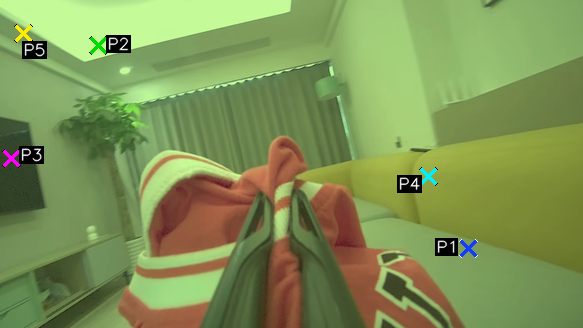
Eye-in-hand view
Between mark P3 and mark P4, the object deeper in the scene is mark P3.
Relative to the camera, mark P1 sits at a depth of 0.88 metres.
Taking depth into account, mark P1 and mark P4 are 0.53 metres apart.
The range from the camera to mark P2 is 2.63 metres.
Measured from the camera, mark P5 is 2.10 metres away.
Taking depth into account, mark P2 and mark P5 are 0.62 metres apart.
